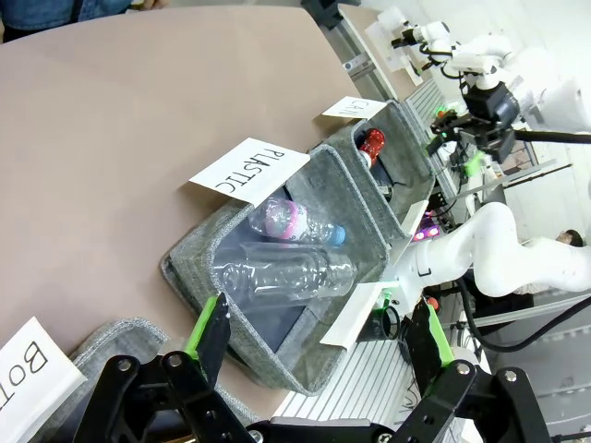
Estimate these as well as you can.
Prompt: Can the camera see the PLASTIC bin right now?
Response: yes

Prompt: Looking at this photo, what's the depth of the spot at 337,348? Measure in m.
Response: around 0.412 m

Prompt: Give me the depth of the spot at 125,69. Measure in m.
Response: around 0.377 m

